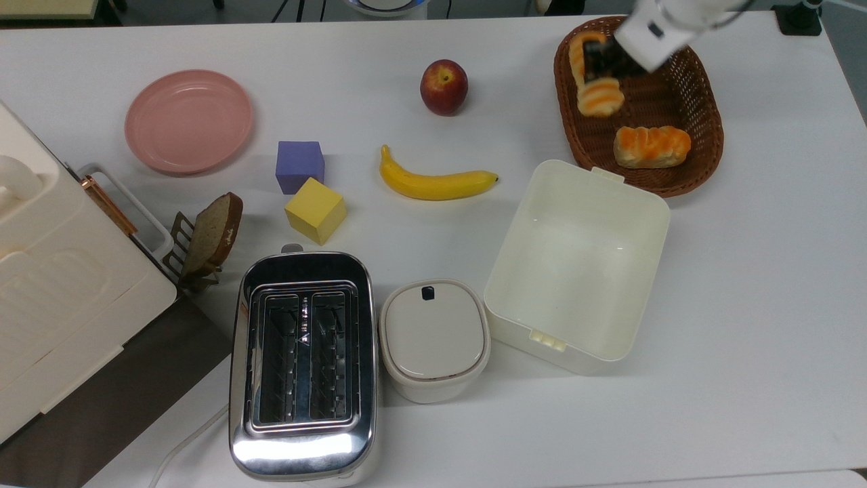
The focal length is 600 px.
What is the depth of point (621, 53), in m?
0.81
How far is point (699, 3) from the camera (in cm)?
65.9
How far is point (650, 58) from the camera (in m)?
0.70
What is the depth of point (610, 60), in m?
0.83
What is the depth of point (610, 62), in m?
0.84
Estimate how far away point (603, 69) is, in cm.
85.2
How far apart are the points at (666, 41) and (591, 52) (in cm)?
12.9
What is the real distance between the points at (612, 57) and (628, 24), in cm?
12.8
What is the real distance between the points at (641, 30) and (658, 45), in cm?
2.6
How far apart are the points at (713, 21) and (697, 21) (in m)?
0.02
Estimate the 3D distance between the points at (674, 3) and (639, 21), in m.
0.04
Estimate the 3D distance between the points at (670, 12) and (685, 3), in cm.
2.0
